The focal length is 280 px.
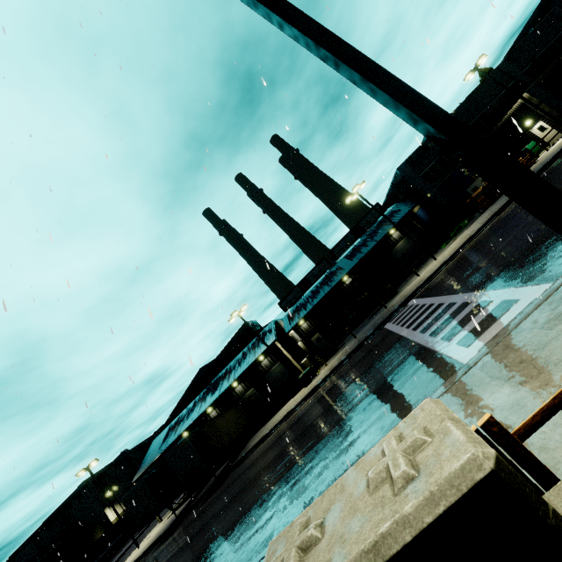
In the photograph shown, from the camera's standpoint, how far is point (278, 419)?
2336 centimetres

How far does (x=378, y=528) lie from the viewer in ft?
5.12

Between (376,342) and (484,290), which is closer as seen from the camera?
(484,290)

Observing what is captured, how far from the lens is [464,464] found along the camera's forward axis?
147 centimetres

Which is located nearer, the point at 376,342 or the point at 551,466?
the point at 551,466

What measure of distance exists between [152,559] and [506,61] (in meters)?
58.7

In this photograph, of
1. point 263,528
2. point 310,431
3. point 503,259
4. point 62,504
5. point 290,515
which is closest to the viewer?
point 290,515

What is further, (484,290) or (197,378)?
(197,378)

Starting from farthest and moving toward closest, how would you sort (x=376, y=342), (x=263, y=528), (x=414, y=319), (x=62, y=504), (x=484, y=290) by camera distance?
(x=62, y=504) → (x=376, y=342) → (x=414, y=319) → (x=484, y=290) → (x=263, y=528)

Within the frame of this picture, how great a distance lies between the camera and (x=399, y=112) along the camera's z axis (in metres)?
2.67

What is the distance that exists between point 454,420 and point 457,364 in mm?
6596

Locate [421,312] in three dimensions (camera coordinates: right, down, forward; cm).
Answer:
(758, 169, 1520)

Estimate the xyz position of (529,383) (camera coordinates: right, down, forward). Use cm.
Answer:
(388, 160, 438)

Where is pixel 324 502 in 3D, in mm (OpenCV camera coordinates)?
(349, 1782, 2258)

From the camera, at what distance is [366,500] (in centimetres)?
185

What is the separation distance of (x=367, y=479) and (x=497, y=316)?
7793mm

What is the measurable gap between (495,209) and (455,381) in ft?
69.9

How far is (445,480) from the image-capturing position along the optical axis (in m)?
1.48

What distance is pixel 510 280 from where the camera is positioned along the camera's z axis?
8992mm

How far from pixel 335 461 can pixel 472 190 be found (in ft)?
116

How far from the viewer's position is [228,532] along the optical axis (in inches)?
436

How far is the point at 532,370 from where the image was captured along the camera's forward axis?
4566 millimetres

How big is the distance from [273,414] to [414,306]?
25651mm
